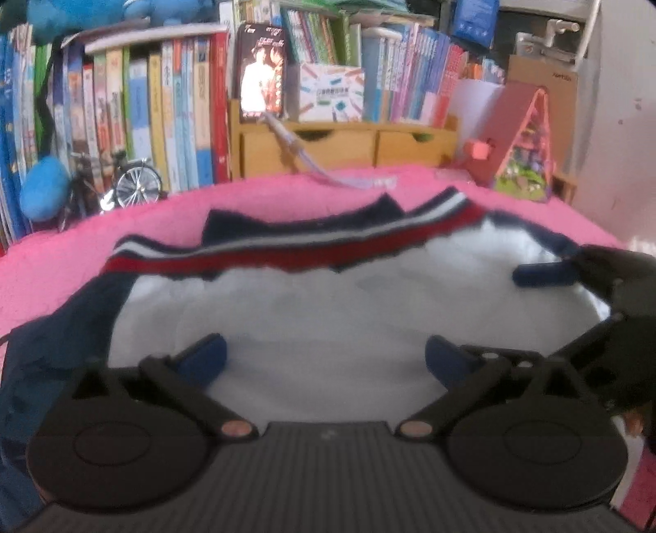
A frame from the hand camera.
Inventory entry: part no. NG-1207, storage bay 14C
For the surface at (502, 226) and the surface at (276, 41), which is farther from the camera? The surface at (276, 41)
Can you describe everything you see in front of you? A white and navy garment with a red stripe is spread out on a pink cover, with my black gripper in the foreground. Behind it are rows of colourful books, a small wooden unit with drawers, a model bicycle and a pink toy house. Some blue plush-looking items sit at the top left.
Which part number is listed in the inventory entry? NG-1207
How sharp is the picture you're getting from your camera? It's rather soft and a little hazy, so fine details such as the writing on the books are hard to read.
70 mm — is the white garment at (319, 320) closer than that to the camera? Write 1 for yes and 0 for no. 0
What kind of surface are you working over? I'm working over a surface covered in pink fabric, which looks like a bed.
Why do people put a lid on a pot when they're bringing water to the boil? The lid traps heat and steam, so the water boils sooner and uses less energy.
